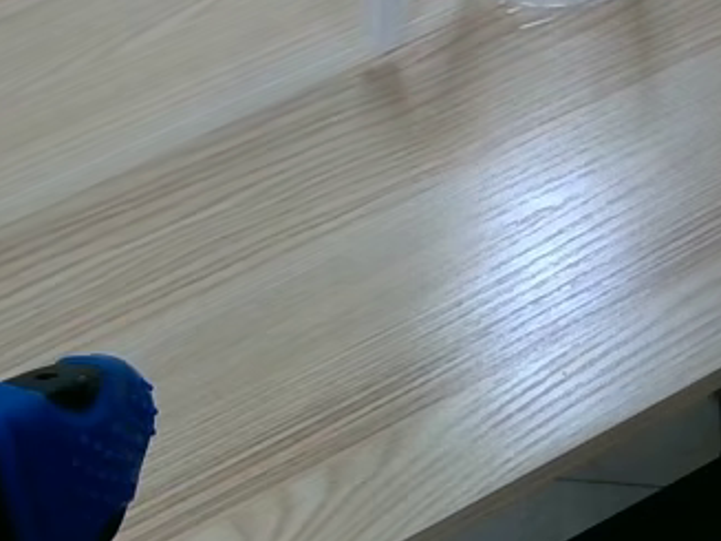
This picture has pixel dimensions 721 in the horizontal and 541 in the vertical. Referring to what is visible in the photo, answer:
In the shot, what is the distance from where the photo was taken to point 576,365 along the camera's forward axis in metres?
0.283

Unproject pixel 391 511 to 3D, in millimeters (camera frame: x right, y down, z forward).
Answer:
(10, 75, 266)

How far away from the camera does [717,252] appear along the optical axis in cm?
29.9

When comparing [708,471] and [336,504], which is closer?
[336,504]

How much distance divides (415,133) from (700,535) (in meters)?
0.278

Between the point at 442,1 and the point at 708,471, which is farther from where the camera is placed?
the point at 708,471

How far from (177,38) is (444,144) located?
15.0 centimetres

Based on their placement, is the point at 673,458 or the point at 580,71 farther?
the point at 673,458

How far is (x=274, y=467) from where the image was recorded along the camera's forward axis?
11.11 inches

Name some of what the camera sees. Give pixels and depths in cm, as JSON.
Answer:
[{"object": "table", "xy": [146, 144], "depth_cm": 38.4}]

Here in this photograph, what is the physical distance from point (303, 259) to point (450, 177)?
66 millimetres

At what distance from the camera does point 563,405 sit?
0.276 meters

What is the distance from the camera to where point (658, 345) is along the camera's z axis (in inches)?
11.11

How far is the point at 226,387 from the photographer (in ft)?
0.997

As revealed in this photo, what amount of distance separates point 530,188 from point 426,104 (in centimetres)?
6.4

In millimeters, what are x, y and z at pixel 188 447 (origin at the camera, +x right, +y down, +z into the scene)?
(-58, 60, 293)

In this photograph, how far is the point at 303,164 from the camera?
1.180 feet

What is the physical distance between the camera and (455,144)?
351 millimetres
